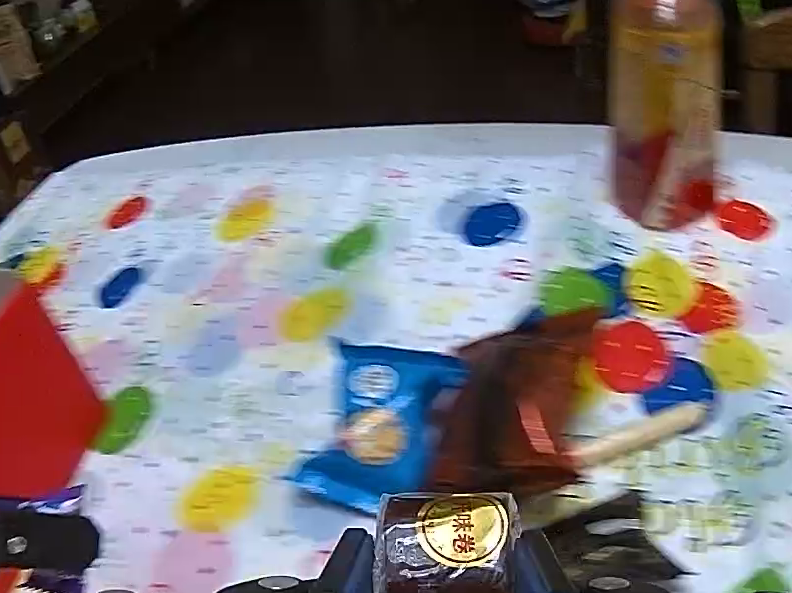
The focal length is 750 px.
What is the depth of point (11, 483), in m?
0.337
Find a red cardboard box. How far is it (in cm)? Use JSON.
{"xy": [5, 431], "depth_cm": 33.2}
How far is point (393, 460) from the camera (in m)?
0.333
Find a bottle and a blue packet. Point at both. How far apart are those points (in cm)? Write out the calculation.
Bottle: pixel (662, 10), depth: about 36.7 cm
Blue packet: pixel (381, 454), depth: about 33.2 cm
Difference across the image: about 28.1 cm
Depth difference = 36.7 - 33.2 = 3.5 cm
Straight-line distance = sqrt(difference across the image^2 + depth difference^2) = sqrt(28.1^2 + 3.5^2) = 28.3 cm
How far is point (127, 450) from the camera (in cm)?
39.4
